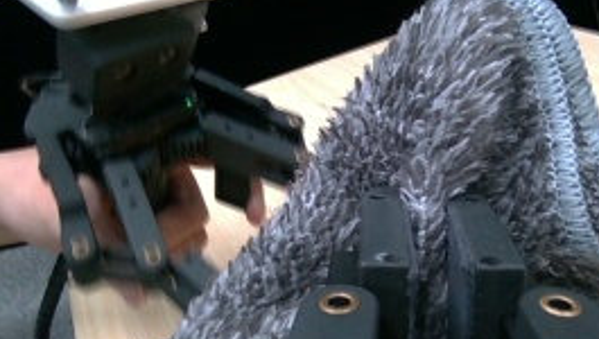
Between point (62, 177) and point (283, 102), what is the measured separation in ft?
1.209

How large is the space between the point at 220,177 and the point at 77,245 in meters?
0.082

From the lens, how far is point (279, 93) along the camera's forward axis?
1.856ft

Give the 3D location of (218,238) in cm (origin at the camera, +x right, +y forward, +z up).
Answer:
(-5.6, 36.3, -5.0)

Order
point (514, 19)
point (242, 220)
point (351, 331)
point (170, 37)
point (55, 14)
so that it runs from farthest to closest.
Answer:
1. point (242, 220)
2. point (170, 37)
3. point (55, 14)
4. point (514, 19)
5. point (351, 331)

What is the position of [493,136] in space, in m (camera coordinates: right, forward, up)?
(0.037, 0.090, 0.006)

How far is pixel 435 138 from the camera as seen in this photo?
0.302ft

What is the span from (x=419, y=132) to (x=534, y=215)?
28 millimetres

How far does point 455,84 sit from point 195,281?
0.112 meters

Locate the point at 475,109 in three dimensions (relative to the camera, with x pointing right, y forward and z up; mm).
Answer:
(33, 89, 11)

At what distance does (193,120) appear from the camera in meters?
0.222

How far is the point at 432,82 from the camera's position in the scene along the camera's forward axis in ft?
0.308

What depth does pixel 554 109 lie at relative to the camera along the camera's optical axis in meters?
0.089

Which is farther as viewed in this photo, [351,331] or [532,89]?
[532,89]

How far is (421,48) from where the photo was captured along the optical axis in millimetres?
96

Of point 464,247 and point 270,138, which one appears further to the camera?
point 270,138

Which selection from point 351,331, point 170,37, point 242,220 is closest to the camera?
point 351,331

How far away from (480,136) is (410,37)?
0.98 inches

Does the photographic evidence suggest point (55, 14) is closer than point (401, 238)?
No

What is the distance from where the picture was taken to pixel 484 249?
0.073 metres

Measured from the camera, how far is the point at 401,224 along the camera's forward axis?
83mm

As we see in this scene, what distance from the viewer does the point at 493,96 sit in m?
0.089

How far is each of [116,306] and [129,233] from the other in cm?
17.3
